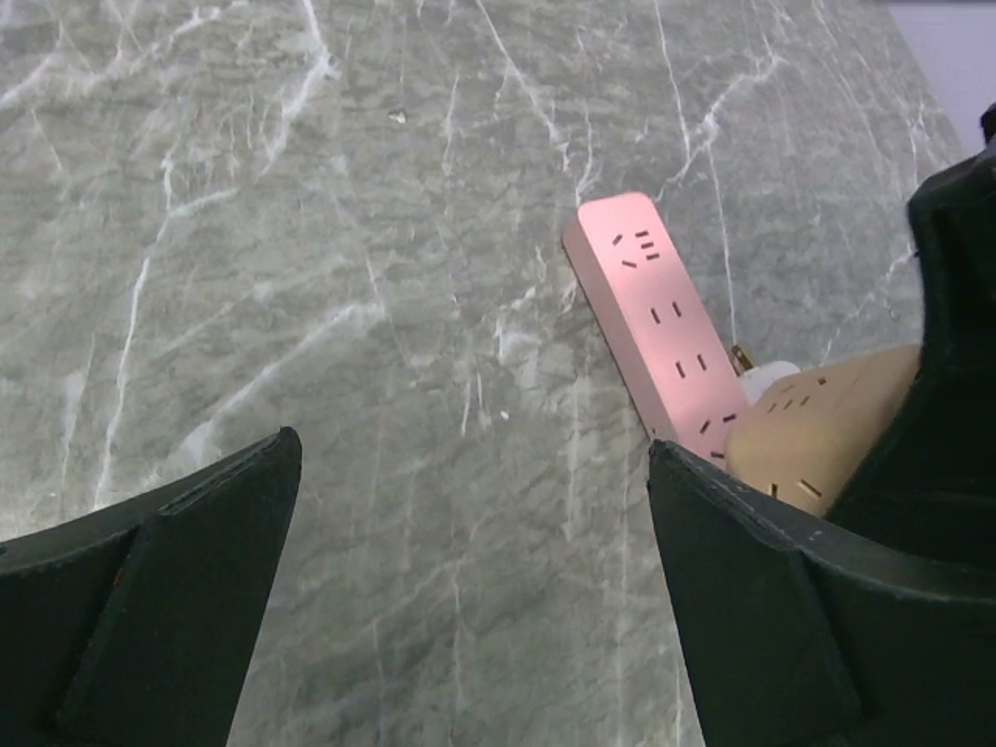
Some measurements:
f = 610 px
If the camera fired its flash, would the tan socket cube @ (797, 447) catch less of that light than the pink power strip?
No
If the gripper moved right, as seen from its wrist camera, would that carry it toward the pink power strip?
Yes
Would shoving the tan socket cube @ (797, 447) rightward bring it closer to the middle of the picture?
No
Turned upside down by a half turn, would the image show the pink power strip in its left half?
Yes
